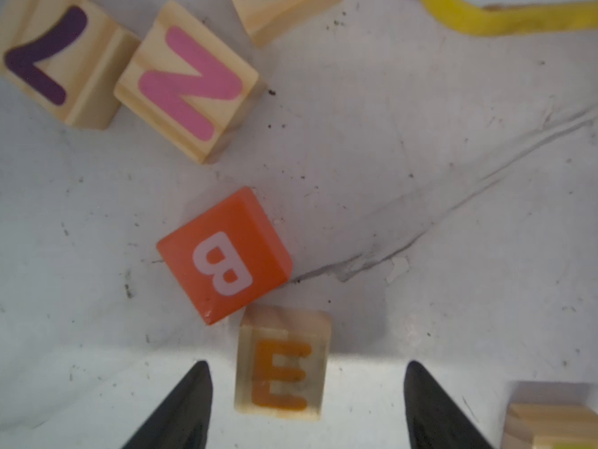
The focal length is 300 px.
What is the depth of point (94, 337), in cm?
11.2
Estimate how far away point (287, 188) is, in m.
0.101
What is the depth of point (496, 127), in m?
0.097
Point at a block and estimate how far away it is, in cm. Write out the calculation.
Position in the image: (57, 48)
Opposite edges: (27, 94), (97, 5)
Apparent size = sqrt((97 - 27)^2 + (94 - 5)^2) = 113 px
Real size: about 3.0 cm
Distance = focal length * real size / apparent size = 300 * 3.0 / 113 = 8.0 cm
